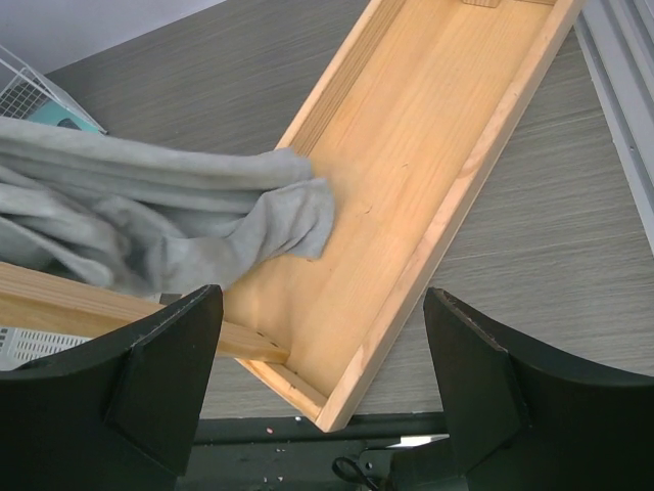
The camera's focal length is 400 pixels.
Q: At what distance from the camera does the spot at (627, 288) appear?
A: 37.6cm
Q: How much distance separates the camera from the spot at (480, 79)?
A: 49.1cm
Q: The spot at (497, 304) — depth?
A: 41.1cm
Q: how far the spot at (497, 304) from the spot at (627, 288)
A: 11.8cm
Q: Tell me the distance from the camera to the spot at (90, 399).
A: 6.8cm
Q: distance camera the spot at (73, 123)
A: 74.2cm
